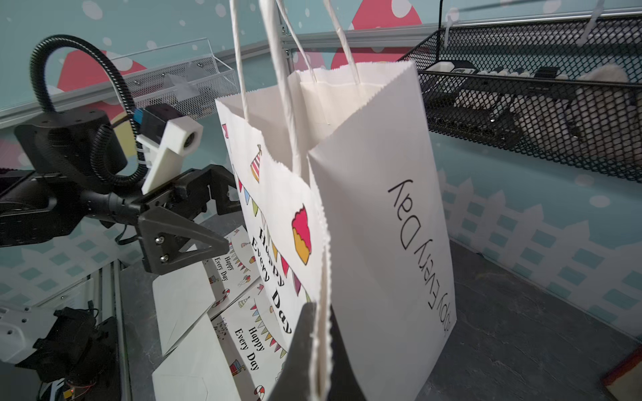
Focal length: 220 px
[INFO] distant one of the spot at pixel x=101, y=91, the spot at pixel x=159, y=251: The spot at pixel x=101, y=91
[INFO] the spot at pixel x=533, y=89 z-depth: 23cm
[INFO] measured depth of the spot at pixel x=342, y=298: 11cm
[INFO] deeper object, the spot at pixel x=505, y=204 vs the spot at pixel x=256, y=384: The spot at pixel x=505, y=204
[INFO] the spot at pixel x=518, y=253 depth from viewpoint: 49cm
